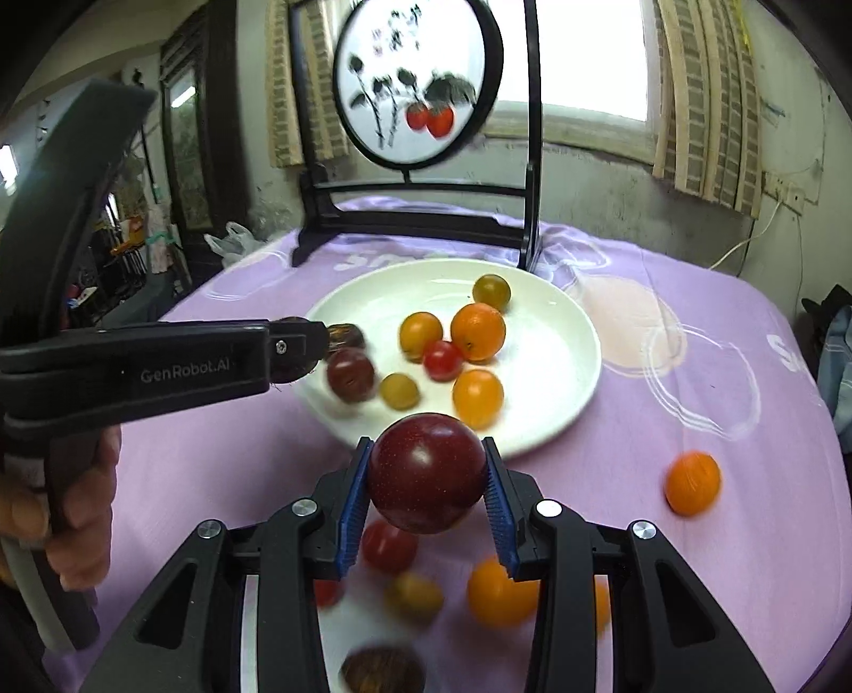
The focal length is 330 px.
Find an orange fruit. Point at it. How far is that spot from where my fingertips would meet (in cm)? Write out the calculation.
Where the fingertips would meet: pixel (430, 453), depth ≈ 12.9 cm
Orange fruit: pixel (477, 328), depth ≈ 24.8 cm
Forward = object depth − fingertip depth = 24.8 − 12.9 = 11.9 cm
Right of the fingertips ≈ 3.7 cm
Down from the fingertips ≈ -6.3 cm
Straight-line distance = √(forward² + right² + down²) = √(11.9² + 3.7² + (-6.3)²) = 14.0 cm
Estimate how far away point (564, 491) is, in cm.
18.6
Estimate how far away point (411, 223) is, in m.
0.436
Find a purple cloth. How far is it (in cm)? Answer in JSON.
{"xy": [702, 362], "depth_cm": 24.1}
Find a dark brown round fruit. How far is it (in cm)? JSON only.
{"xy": [427, 470], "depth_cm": 9.0}
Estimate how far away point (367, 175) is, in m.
1.051
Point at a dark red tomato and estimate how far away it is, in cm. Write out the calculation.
Position in the image: (442, 357)
Edge pixels: (426, 369), (460, 352)
Apparent size = √((460 − 426)² + (369 − 352)²) = 38 px
Physical size ≈ 2.9 cm
Distance = focal length × physical size / apparent size = 330 × 2.9 / 38 = 25.2 cm
